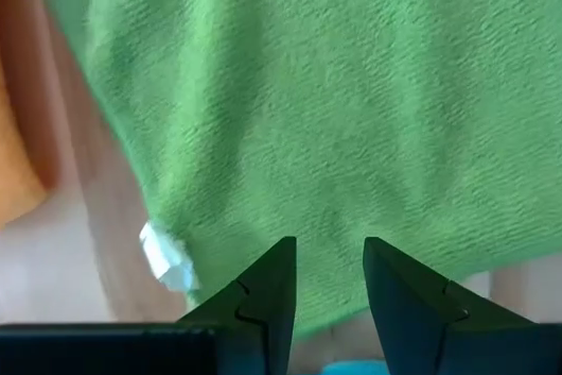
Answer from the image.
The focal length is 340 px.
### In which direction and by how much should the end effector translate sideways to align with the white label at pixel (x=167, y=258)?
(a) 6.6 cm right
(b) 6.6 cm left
b

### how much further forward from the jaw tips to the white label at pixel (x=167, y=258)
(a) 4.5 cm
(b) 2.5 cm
b

